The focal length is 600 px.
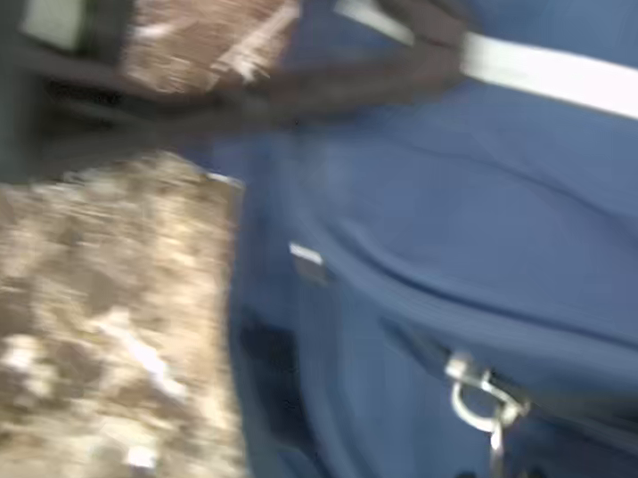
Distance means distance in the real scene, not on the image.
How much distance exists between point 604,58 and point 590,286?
4.2 centimetres

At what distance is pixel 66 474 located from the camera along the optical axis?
0.249 m

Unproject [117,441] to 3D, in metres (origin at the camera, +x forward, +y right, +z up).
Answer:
(0.244, -0.062, -0.061)

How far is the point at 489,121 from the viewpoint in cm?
11.4

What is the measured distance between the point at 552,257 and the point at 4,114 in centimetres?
8.3

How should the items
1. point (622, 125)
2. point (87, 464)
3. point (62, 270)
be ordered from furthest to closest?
point (62, 270) → point (87, 464) → point (622, 125)

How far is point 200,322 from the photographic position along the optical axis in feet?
0.797

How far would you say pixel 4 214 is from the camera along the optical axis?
0.293 meters

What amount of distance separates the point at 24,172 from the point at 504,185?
0.074 meters

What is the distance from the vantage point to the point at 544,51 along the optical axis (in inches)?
4.35

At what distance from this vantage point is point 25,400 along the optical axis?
0.868 feet

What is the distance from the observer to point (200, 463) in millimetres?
229

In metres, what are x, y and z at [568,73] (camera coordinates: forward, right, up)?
(0.107, 0.048, 0.030)

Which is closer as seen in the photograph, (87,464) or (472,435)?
(472,435)

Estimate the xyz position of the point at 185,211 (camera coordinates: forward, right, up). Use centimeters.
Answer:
(25.8, -4.8, 1.2)

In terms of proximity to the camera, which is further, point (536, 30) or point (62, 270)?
point (62, 270)

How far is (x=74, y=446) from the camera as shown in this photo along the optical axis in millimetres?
251

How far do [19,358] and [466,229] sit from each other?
20.9cm

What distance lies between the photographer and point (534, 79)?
0.111 meters

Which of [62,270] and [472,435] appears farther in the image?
[62,270]

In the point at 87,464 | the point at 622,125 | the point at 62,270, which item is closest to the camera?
the point at 622,125

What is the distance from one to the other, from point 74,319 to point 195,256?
0.161 ft

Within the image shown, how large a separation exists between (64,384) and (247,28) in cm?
14.3
